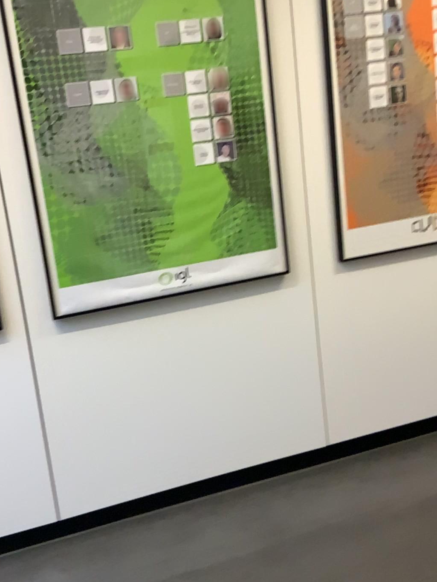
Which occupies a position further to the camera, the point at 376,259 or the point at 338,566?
the point at 376,259

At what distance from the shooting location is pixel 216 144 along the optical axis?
2423mm

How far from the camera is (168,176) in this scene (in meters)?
2.39

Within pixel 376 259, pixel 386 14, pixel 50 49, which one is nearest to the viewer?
pixel 50 49

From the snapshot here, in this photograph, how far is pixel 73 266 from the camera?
2.34 metres

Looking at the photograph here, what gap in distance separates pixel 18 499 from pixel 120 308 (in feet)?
2.60

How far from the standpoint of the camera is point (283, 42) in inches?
96.4

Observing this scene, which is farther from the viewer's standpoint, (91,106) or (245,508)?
(245,508)

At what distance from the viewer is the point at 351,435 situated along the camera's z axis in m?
2.92

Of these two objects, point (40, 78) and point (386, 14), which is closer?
point (40, 78)

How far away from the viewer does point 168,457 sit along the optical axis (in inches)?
104

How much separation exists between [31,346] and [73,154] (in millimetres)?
687

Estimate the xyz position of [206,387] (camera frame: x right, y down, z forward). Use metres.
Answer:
(-0.04, 0.37, 2.65)

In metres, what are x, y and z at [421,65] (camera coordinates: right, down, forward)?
(0.78, -0.88, 2.63)

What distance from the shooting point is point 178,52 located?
7.58 feet

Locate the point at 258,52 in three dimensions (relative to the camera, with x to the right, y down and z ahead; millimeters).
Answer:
(143, -856, 2407)

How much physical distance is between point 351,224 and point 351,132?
359mm

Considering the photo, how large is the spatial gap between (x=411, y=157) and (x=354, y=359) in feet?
2.77

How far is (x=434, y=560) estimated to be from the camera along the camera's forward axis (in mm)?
2222

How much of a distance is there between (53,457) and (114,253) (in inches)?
30.9

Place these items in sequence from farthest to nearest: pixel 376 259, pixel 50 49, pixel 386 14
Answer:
pixel 376 259
pixel 386 14
pixel 50 49

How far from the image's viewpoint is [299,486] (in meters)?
2.71

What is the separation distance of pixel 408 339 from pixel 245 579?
4.03ft
